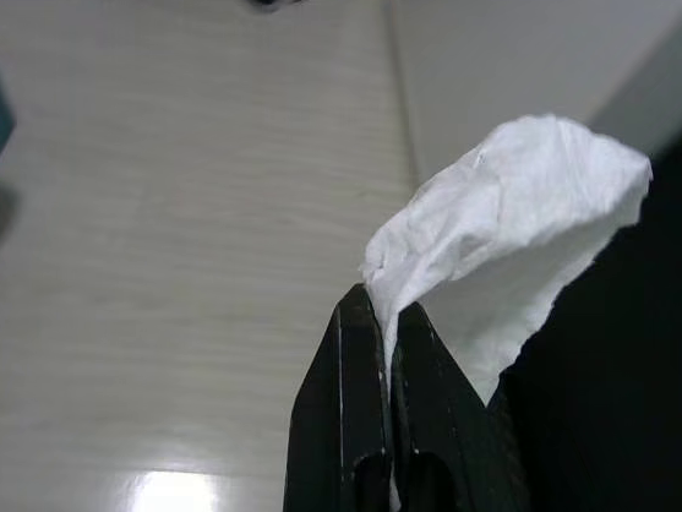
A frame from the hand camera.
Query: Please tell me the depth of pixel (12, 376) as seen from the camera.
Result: 0.793 m
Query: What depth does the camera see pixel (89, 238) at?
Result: 0.888 m
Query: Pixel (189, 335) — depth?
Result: 0.866 m
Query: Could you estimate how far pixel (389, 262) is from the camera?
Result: 0.095 m
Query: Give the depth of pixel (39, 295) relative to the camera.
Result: 0.831 m
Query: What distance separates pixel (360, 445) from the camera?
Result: 0.065 m
